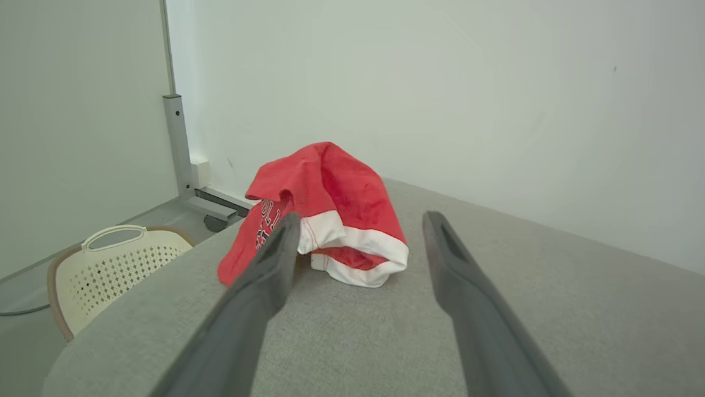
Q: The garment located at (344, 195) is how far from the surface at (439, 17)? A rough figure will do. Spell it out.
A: Forty-seven centimetres
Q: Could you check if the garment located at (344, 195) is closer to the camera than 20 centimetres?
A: No
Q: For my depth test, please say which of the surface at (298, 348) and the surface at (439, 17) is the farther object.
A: The surface at (439, 17)
